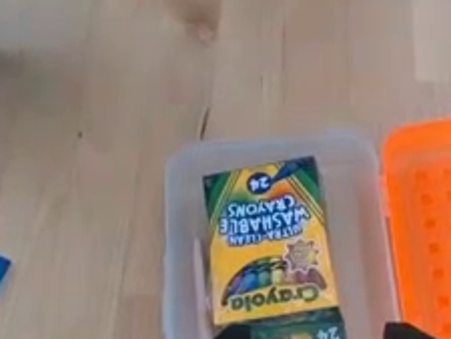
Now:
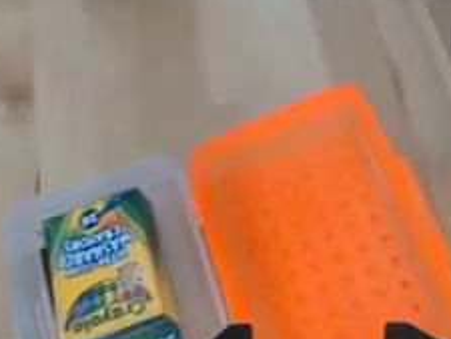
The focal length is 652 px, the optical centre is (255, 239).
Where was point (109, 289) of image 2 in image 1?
[276, 268]
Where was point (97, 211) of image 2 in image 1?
[268, 176]
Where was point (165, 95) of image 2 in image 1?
[364, 57]
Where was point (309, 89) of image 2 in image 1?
out of view
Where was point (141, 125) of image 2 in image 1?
[331, 85]
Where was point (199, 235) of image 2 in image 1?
[379, 225]
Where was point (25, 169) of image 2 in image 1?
[195, 102]
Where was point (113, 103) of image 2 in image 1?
[304, 52]
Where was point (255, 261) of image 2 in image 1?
[434, 270]
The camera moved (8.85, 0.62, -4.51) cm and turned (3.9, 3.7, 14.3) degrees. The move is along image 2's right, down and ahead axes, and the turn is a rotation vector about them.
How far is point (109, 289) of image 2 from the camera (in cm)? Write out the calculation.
Match in image 1: (276, 268)
Lens distortion: small
Without the rotation = (276, 268) rotated by (-3.9, -3.7, -14.3) degrees = (246, 311)
Shift in x = 246 - 109 = 137 px
Pixels from centre = 246 - 255 = -9 px
Depth = (focal length × move right - pixels from centre × move ahead) / shift = (652 × 8.85 - (-9) × (-4.51)) / 137 = (5770.2 - 40.59) / 137 = 5729.61 / 137 = 41.8 cm
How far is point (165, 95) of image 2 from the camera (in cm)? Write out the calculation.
Match in image 1: (364, 57)
Lens distortion: small
Without the rotation = (364, 57) rotated by (-3.9, -3.7, -14.3) degrees = (278, 89)
Shift in x = 278 - 165 = 113 px
Pixels from centre = 278 - 255 = 23 px
Depth = (focal length × move right - pixels from centre × move ahead) / shift = (652 × 8.85 - 23 × (-4.51)) / 113 = (5770.2 - (-103.73)) / 113 = 5873.93 / 113 = 52.0 cm
